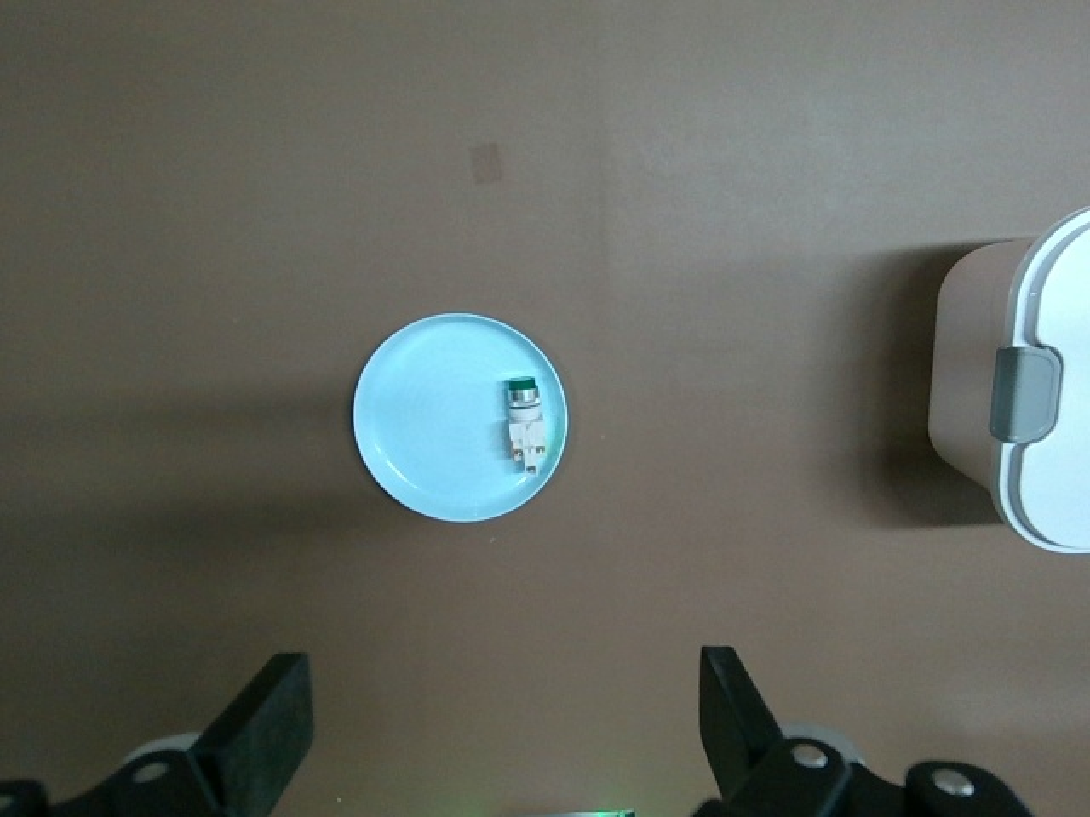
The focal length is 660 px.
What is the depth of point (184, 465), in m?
0.59
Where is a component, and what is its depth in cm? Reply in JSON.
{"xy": [522, 421], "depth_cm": 55.5}
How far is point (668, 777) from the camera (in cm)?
67.0
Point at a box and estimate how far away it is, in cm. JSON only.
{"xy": [1022, 399], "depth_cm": 43.5}
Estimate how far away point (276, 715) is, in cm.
13.1
